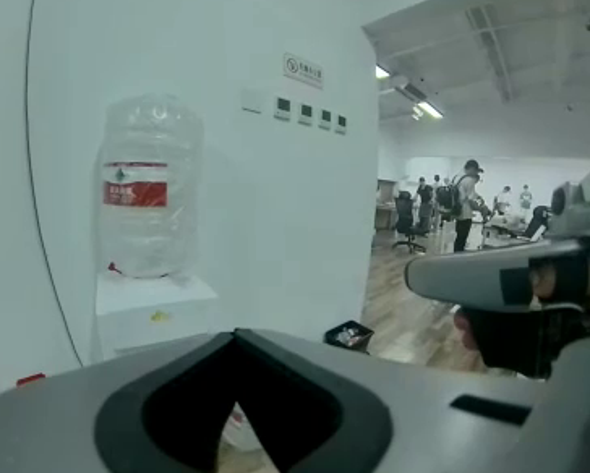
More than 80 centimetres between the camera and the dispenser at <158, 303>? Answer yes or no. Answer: No.
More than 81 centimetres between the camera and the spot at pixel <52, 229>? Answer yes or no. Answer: No.
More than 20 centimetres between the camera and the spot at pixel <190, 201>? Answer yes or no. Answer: Yes.
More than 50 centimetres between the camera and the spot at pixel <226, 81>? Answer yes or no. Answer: Yes.
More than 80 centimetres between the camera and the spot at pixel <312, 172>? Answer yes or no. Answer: Yes.
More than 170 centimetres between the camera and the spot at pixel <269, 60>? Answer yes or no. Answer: No.
